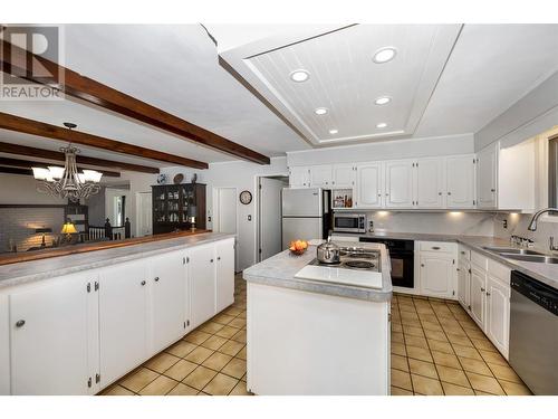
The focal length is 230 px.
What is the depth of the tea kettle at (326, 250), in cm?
183.7
